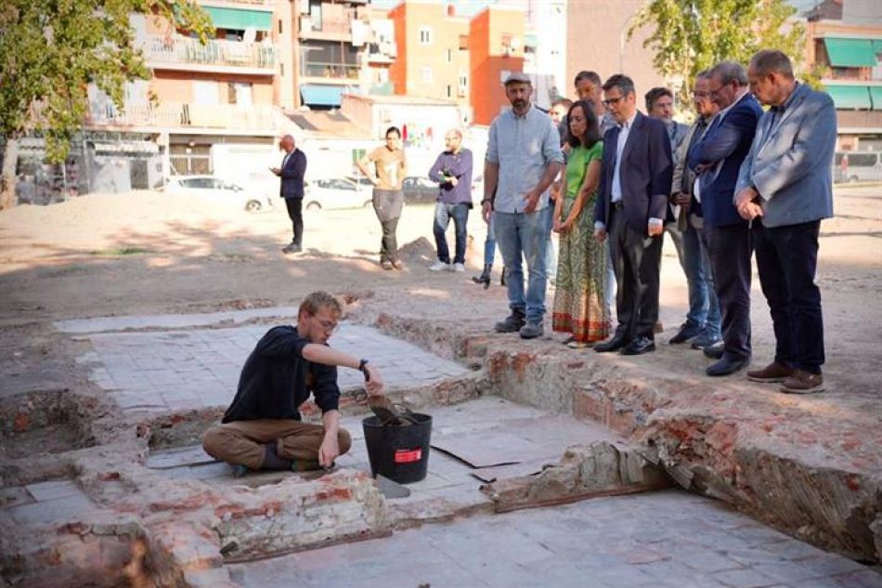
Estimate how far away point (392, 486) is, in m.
4.832
